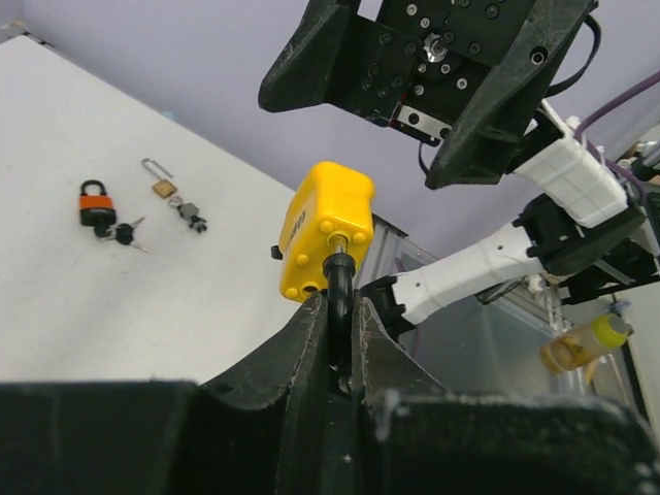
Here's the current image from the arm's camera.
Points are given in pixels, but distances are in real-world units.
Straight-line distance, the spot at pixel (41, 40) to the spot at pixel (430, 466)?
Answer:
1065 millimeters.
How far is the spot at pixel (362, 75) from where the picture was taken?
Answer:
248 millimeters.
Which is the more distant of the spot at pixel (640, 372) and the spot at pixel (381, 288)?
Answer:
The spot at pixel (640, 372).
